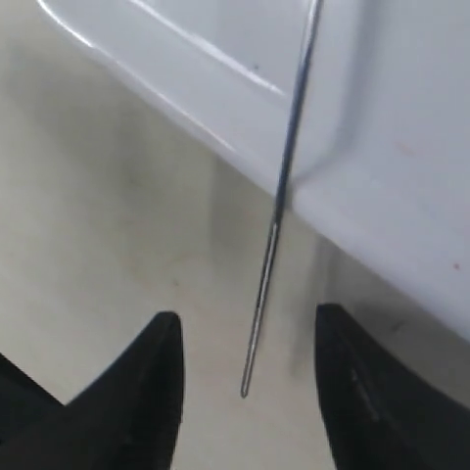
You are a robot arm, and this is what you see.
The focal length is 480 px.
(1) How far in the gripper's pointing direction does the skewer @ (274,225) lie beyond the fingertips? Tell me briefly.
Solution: About 1.7cm along the axis.
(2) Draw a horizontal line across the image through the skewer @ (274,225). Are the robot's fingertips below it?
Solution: Yes.
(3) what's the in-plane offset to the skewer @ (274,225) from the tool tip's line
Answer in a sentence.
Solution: Correction is 0.7cm to the right and 2.7cm up.
